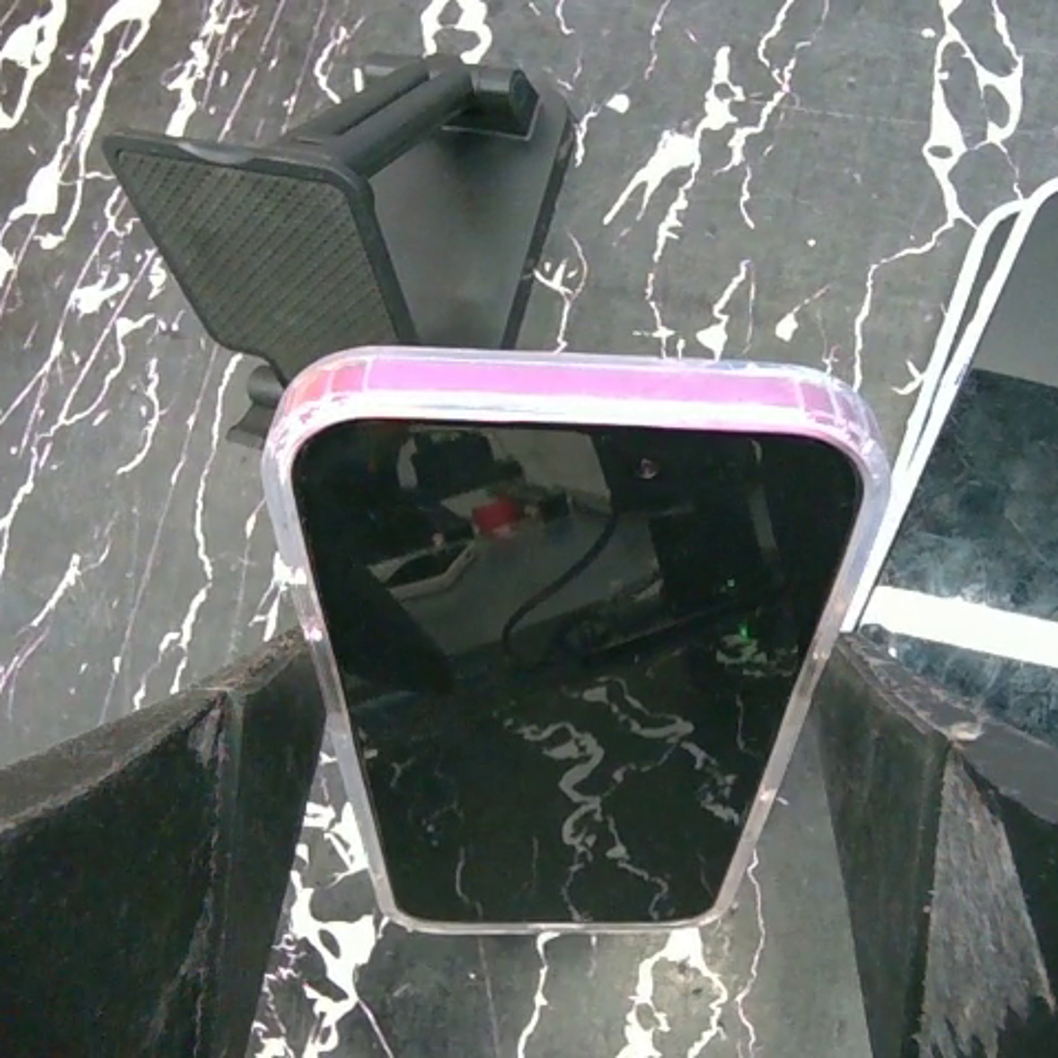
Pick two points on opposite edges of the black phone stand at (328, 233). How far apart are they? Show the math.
Actual size ≈ 12.3 cm
Opposite edges: (181, 290), (572, 139)
Size in pixels = √((572 − 181)² + (290 − 139)²) = 419 px
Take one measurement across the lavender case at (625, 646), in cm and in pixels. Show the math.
Actual size ≈ 7.2 cm
Opposite edges: (306, 637), (826, 652)
Size in pixels = √((826 − 306)² + (652 − 637)²) = 520 px
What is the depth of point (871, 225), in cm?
27.1
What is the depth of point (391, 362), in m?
0.107
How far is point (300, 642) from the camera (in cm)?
13.4
